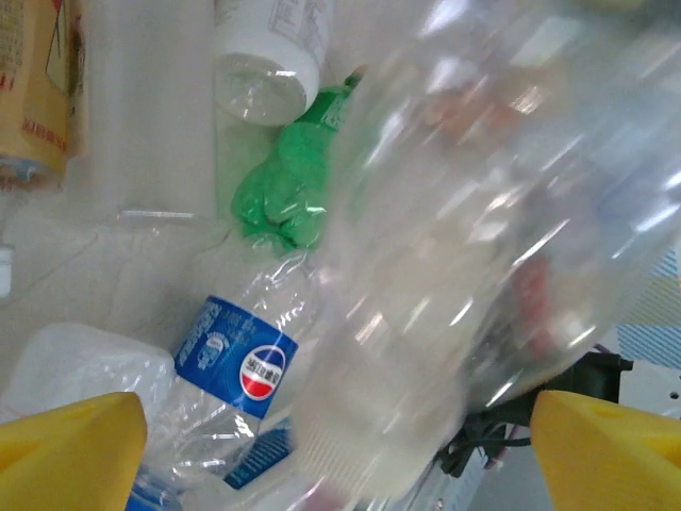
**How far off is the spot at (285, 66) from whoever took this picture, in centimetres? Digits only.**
21.3

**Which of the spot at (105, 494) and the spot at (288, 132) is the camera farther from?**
spot at (288, 132)

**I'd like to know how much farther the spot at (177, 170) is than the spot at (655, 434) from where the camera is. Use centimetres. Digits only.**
10.9

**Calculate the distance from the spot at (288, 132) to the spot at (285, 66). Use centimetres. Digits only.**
4.5

